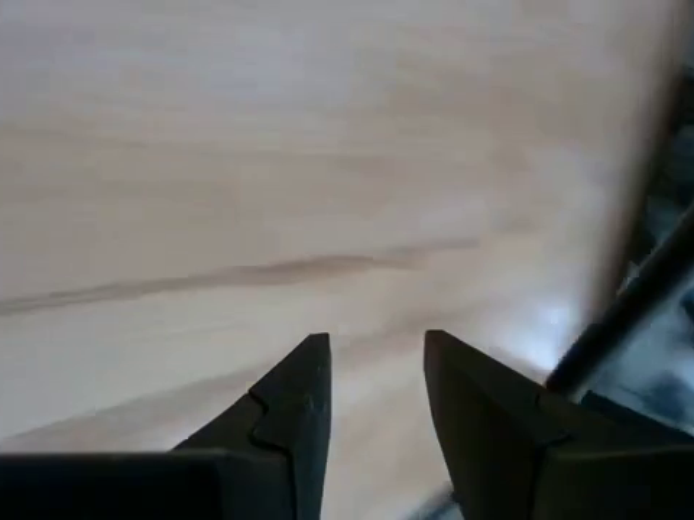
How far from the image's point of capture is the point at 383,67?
21.5 cm

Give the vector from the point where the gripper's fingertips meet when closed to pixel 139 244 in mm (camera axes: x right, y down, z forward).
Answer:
(-77, -25, 47)

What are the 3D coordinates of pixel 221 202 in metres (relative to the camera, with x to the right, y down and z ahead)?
(-0.047, -0.021, 0.175)

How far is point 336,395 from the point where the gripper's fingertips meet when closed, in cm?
16.1

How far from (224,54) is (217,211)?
0.055 meters

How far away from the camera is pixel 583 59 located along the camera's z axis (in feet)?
1.180

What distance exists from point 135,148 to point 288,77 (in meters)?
0.066

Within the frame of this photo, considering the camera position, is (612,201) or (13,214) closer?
(13,214)

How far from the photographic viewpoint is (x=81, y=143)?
13.5 centimetres

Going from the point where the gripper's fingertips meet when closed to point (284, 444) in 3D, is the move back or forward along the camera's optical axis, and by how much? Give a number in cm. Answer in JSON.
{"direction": "back", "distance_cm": 5.1}

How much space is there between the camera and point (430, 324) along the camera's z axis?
312 millimetres

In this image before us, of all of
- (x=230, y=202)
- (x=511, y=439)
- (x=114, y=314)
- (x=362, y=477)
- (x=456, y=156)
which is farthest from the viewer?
(x=362, y=477)

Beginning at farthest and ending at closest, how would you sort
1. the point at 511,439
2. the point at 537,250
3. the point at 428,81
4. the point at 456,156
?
the point at 537,250 → the point at 456,156 → the point at 428,81 → the point at 511,439

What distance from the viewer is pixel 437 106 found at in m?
0.251

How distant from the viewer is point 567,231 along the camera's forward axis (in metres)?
0.440

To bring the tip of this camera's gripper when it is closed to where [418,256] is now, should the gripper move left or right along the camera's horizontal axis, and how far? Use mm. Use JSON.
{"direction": "right", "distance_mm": 36}

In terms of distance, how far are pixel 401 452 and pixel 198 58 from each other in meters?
0.288

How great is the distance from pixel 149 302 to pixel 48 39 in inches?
3.41

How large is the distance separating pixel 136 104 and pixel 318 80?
0.076m

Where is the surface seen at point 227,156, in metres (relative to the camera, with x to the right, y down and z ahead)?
(-0.044, -0.038, 0.171)

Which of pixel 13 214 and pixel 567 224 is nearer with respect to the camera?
pixel 13 214

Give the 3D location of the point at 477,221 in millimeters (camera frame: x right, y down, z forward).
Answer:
(87, -26, 317)

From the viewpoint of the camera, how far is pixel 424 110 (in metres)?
0.244

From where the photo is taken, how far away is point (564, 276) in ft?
1.539

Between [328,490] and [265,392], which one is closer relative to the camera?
[265,392]

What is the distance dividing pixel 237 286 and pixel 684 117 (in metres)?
0.527

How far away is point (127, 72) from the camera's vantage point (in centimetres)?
13.9
